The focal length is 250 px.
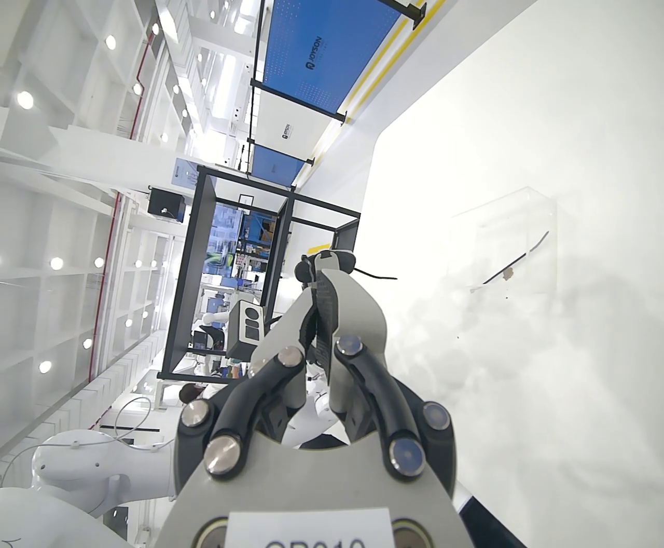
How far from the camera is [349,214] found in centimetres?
111.1

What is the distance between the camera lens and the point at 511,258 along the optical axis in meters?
0.28

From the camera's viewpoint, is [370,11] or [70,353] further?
[70,353]

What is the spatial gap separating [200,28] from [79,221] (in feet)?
10.75

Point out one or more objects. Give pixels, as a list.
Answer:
- clear plastic box (519, 208)
- tie (378, 276)

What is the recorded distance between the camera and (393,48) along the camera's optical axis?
7.328 feet

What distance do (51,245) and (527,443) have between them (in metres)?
4.22

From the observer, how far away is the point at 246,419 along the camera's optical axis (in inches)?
2.55

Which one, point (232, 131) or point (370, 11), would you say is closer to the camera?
point (370, 11)

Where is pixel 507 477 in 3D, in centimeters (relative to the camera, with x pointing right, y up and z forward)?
(17.7, -20.8, 22.4)

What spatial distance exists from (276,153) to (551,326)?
15.191 ft

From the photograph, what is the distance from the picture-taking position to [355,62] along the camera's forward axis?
2.52 m

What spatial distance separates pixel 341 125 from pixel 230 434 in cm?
386.8

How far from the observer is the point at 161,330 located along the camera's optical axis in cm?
474.6

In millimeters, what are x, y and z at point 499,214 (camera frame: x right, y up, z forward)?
(213, 62, 299)

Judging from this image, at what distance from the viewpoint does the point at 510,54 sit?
0.33 meters

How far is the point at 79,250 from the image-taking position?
3.18m

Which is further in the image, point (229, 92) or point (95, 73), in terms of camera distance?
point (229, 92)
